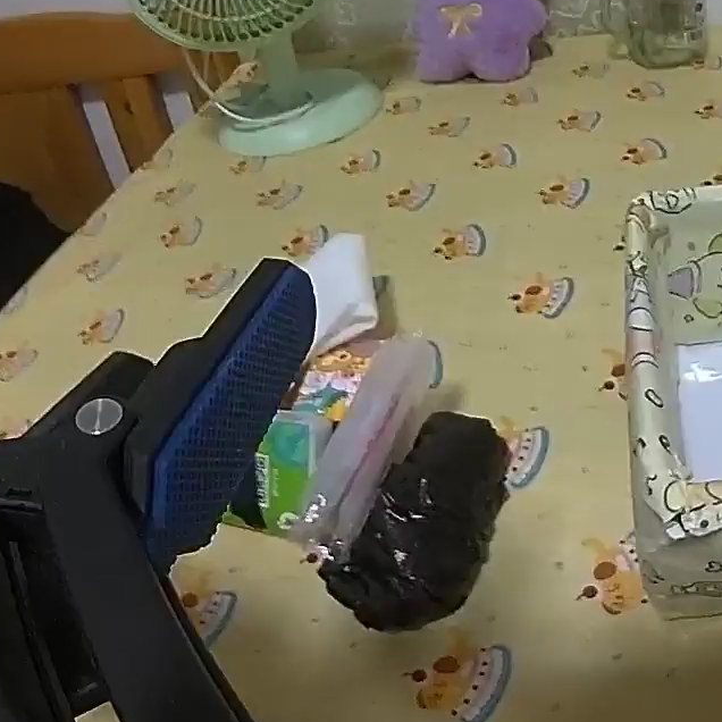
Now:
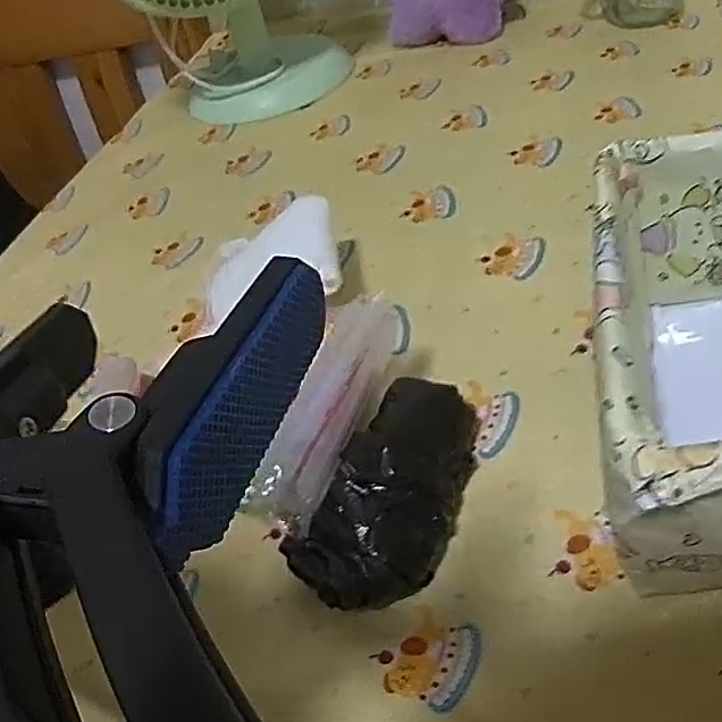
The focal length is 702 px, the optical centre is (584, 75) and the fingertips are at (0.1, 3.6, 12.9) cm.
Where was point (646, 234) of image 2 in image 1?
[673, 278]
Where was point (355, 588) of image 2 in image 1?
[393, 610]
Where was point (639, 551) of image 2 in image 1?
[665, 577]
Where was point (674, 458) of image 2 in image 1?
[702, 492]
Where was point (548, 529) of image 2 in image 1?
[577, 556]
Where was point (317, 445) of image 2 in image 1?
[359, 475]
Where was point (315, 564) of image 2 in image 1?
[353, 587]
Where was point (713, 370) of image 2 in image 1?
out of view
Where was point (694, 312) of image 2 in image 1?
[718, 352]
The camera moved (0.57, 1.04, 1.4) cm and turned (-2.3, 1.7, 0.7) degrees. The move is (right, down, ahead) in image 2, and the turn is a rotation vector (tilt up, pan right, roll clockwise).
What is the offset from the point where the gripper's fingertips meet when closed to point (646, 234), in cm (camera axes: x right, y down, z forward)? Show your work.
Same point in image 1: (673, 278)
Lens distortion: too large to triangulate
Estimated depth ≈ 29.5 cm
Right of the camera = (x − centre x) × depth / focal length = (646 − 584) × 29.5 / 702 = 2.6 cm
Down from the camera = (y − centre y) × depth / focal length = (234 − 75) × 29.5 / 702 = 6.7 cm
From the fingertips = (right, down, depth) − fingertips = (2.6, 6.7, 29.5) − (0.1, 3.6, 12.9) = (2.5, 3.1, 16.6) cm
Would the fingertips close on that exact spot? no
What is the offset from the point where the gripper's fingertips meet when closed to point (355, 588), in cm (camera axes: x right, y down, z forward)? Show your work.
Same point in image 1: (393, 610)
Lens distortion: too large to triangulate
Estimated depth ≈ 18.1 cm
Right of the camera ≈ -7.8 cm
Down from the camera ≈ 17.4 cm
From the fingertips = (right, down, depth) − fingertips = (-7.8, 17.4, 18.1) − (0.1, 3.6, 12.9) = (-7.9, 13.8, 5.2) cm
Would the fingertips close on that exact spot? no
